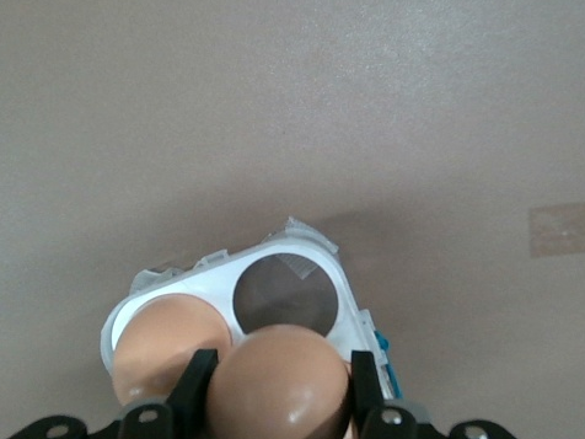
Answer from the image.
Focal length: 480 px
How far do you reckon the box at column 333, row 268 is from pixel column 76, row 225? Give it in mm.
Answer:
That's roughly 122 millimetres.
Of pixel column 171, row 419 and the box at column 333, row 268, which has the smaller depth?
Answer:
Pixel column 171, row 419 is closer to the camera.
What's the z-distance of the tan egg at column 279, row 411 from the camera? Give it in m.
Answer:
Somewhere near 0.132 metres.
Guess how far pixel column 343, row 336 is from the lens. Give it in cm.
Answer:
About 18.5 centimetres from the camera.
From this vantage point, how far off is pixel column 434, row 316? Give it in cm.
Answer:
Roughly 21.8 centimetres from the viewpoint.
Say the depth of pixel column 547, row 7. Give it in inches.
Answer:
The camera is 7.6 inches from pixel column 547, row 7.
